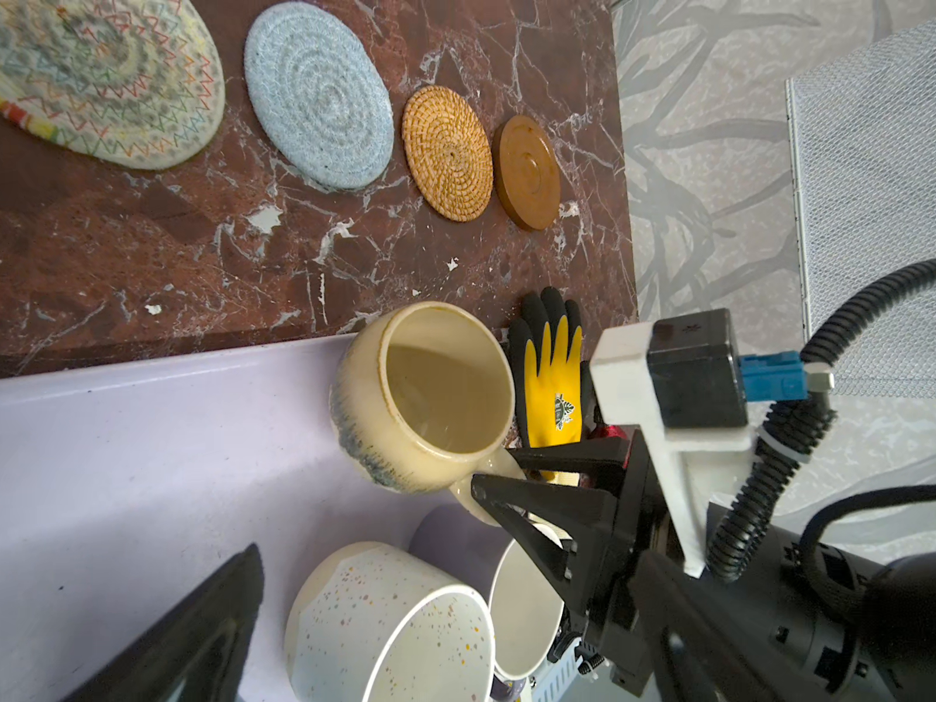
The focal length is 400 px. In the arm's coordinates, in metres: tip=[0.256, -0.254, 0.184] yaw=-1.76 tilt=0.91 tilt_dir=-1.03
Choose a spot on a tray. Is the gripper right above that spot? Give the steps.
Tray: at (80, 488)
Going straight down, the gripper lands at: (226, 470)
Gap right in the image ≈ -0.059 m
Gap up in the image ≈ 0.000 m
Image right, in the arm's axes = (cos(yaw), sin(yaw)) = (cos(-1.76), sin(-1.76)) = (-0.188, -0.982)
Image up, in the arm's axes = (-sin(yaw), cos(yaw)) = (0.982, -0.188)
Move = gap right × image right + gap up × image up = -0.059 × (-0.188, -0.982) + 0.000 × (0.982, -0.188) = (0.011, 0.058) m
New position = tip + move = (0.256, -0.254) + (0.011, 0.058) = (0.267, -0.196) m
Length of the move = √(0.011² + 0.058²) = 0.059 m
Lined up (within 0.02 m)? 0.059 ≥ 0.02, so no
